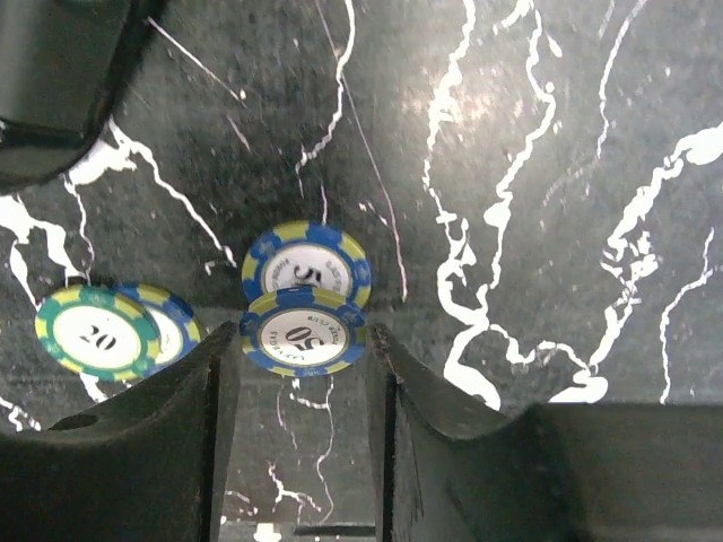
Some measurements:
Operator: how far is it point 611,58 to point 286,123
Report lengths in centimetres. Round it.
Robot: 8 centimetres
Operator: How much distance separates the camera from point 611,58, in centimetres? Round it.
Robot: 12 centimetres
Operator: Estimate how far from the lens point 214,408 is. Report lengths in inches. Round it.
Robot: 4 inches
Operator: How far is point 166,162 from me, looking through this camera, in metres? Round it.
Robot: 0.13 metres
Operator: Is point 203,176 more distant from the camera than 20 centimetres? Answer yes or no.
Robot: No
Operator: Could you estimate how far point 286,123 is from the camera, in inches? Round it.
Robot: 5 inches
